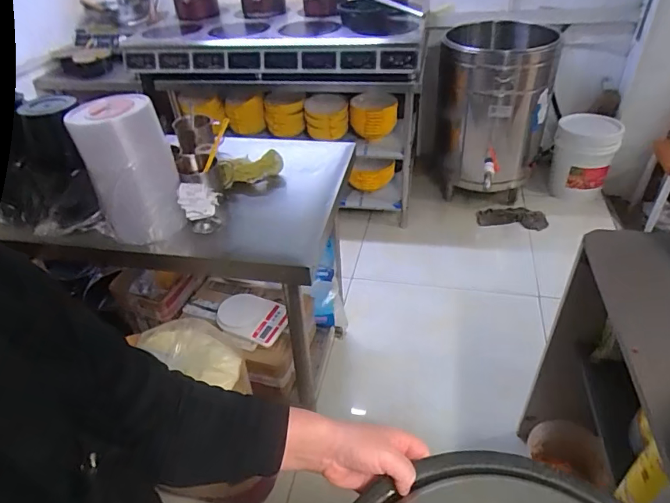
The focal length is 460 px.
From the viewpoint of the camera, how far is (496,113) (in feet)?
6.913

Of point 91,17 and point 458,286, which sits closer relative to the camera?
point 458,286

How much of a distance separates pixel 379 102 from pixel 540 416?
4.457 ft

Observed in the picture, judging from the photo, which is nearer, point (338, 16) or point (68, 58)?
point (338, 16)

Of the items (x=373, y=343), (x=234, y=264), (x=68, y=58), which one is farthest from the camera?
(x=68, y=58)

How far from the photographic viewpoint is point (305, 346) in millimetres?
1314

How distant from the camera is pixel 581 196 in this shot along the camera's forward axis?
2.477m

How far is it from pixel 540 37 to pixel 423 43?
28.18 inches

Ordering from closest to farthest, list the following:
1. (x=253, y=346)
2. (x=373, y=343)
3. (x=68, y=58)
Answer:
(x=253, y=346) → (x=373, y=343) → (x=68, y=58)

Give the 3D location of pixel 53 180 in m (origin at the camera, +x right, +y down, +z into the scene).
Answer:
(-0.647, -0.164, 1.066)

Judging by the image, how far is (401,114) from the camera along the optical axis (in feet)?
6.720

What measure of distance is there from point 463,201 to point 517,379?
103.6cm

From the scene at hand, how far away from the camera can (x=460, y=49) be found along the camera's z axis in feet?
6.717

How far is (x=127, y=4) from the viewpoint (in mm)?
2372

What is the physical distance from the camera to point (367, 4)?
1986 mm

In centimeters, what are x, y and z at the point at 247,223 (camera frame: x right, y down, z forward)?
(-22.1, -7.0, 117.0)

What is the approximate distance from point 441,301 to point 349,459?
1.595m

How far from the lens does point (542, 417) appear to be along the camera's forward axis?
1.342 meters

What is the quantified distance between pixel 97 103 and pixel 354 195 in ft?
4.764

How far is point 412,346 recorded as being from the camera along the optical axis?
192.8 centimetres

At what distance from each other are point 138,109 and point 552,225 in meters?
1.991

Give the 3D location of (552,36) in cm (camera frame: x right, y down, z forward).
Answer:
(101.8, -100.7, 217.0)

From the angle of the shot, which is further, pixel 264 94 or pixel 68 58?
pixel 68 58
